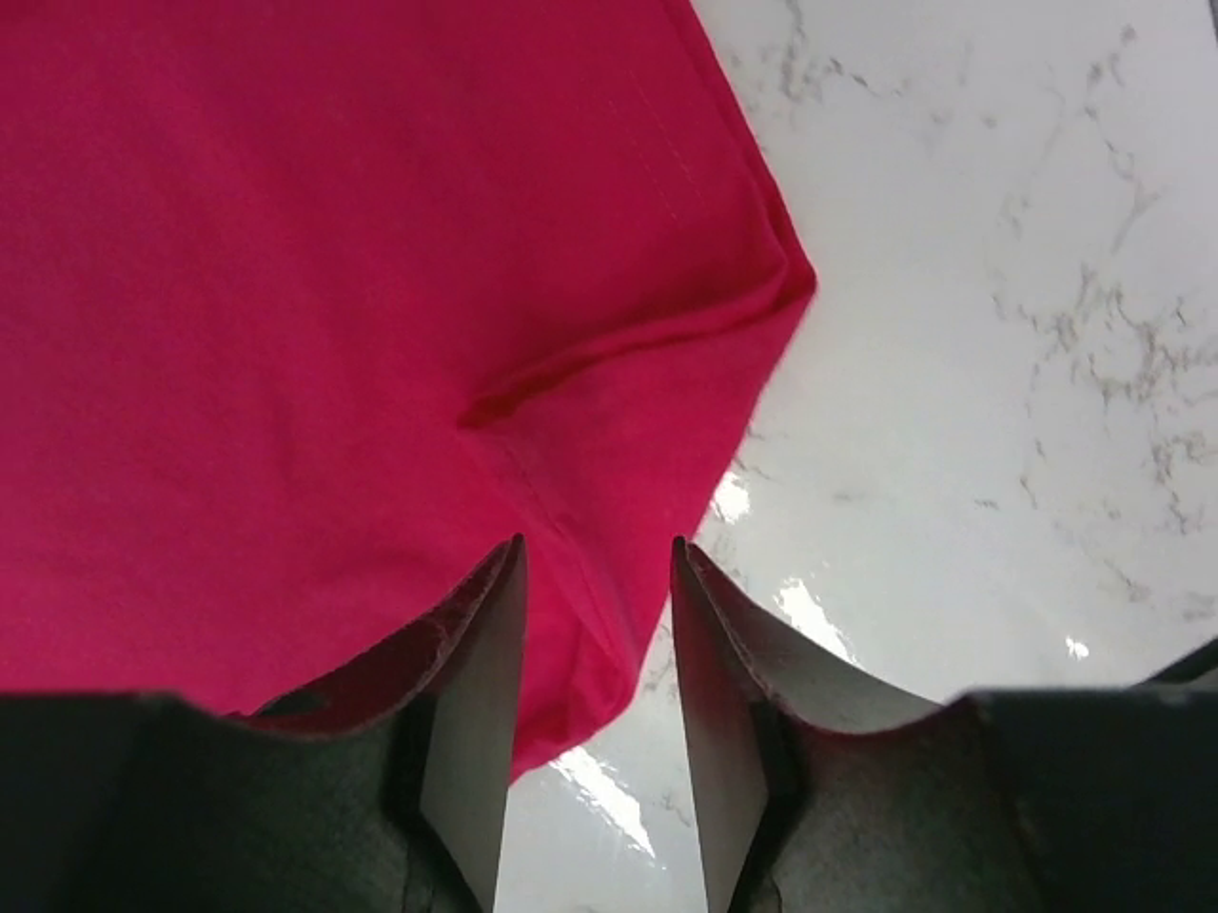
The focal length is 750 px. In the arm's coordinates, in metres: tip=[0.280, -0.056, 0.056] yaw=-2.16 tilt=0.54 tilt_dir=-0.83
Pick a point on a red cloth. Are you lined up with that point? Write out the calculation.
Red cloth: at (387, 286)
Spot straight below the gripper: (576, 498)
Gap right in the picture ≈ -0.041 m
Gap up in the picture ≈ 0.050 m
Picture right, in the arm's axes = (cos(yaw), sin(yaw)) = (cos(-2.16), sin(-2.16)) = (-0.556, -0.831)
Picture up, in the arm's axes = (-sin(yaw), cos(yaw)) = (0.831, -0.556)
Move = gap right × picture right + gap up × picture up = -0.041 × (-0.556, -0.831) + 0.050 × (0.831, -0.556) = (0.064, 0.006) m
Goal = tip + move = (0.280, -0.056) + (0.064, 0.006) = (0.344, -0.050) m
Length of the move = √(0.064² + 0.006²) = 0.064 m
Lined up (within 0.02 m)? 0.064 ≥ 0.02, so no
